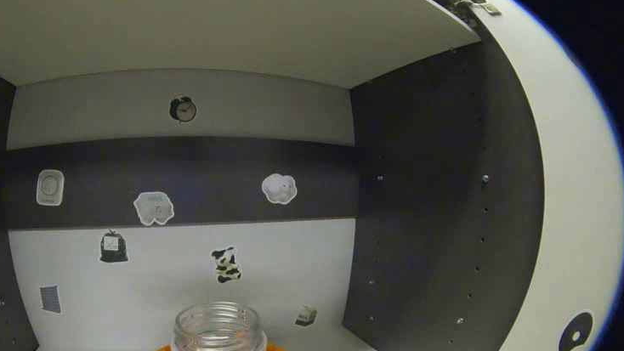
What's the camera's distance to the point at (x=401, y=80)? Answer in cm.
31.8 centimeters

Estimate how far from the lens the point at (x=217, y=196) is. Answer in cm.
30.2 centimeters

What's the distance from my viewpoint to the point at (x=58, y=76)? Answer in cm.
21.5 centimeters

